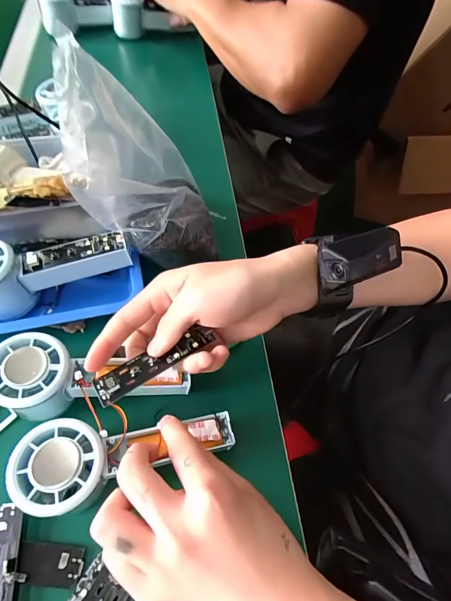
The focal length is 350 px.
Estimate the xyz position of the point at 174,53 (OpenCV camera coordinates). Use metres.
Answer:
(-0.095, -0.467, 0.654)

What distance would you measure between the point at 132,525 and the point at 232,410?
5.18 inches

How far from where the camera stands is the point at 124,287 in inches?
14.36

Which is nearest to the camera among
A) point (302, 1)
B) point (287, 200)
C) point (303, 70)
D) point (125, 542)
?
point (125, 542)

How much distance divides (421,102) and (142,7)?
0.846 metres

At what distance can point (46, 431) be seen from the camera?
9.34 inches

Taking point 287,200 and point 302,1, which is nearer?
point 302,1

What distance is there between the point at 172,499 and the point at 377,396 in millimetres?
253

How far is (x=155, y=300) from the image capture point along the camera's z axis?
252 mm

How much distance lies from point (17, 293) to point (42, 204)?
87 millimetres

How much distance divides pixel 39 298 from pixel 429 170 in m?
1.189

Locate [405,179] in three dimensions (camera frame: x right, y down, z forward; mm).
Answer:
(569, -382, 1099)

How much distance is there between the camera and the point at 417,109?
1.053 m

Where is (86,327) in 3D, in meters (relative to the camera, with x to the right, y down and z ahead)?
(-0.136, 0.027, 0.340)

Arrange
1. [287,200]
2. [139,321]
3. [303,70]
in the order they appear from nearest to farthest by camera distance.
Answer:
[139,321] → [303,70] → [287,200]

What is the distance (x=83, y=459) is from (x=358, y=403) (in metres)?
0.269

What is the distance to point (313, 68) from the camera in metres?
0.423

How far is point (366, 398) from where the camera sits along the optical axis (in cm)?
36.5

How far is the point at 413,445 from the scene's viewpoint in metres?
0.314

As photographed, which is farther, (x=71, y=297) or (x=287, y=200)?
(x=287, y=200)

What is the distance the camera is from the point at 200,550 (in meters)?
0.176

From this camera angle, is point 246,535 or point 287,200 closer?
point 246,535

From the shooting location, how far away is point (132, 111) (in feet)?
1.023
